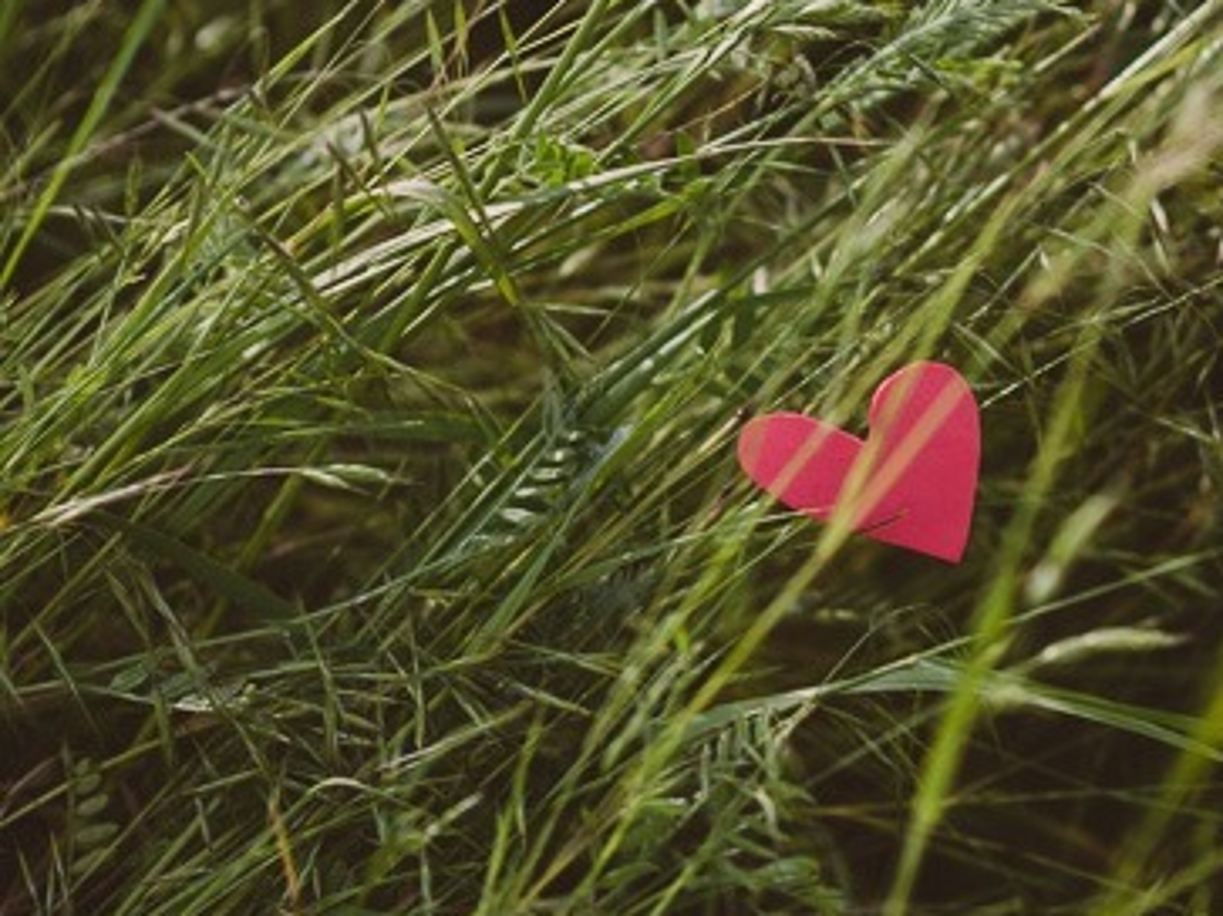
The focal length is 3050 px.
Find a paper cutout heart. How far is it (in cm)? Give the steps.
Position in the image: (881, 466)
Edge pixels: (742, 463), (978, 459)
Size in pixels = √((978 − 742)² + (463 − 459)²) = 236 px
Real size ≈ 5.0 cm
Depth = focal length × real size / size in pixels = 3050 × 5.0 / 236 = 64.6 cm
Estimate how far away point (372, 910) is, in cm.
66.0
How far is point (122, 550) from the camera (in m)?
0.671
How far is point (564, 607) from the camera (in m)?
0.669
